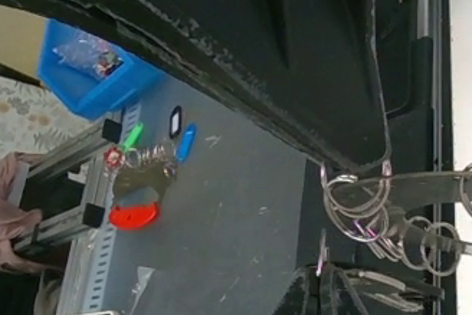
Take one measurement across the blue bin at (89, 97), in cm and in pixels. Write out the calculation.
Physical size ≈ 15.2 cm
Edges: (40, 55), (137, 99)
Size in the image = √((137 - 40)² + (99 - 55)²) = 107 px
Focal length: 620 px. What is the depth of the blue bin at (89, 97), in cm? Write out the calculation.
Depth = focal length × physical size / size in the image = 620 × 15.2 / 107 = 88.1 cm
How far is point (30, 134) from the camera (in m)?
2.470
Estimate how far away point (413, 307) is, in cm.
42.3
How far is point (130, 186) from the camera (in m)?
0.786
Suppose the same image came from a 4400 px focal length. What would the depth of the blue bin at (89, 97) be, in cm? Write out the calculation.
Depth = focal length × physical size / size in the image = 4400 × 15.2 / 107 = 625.0 cm
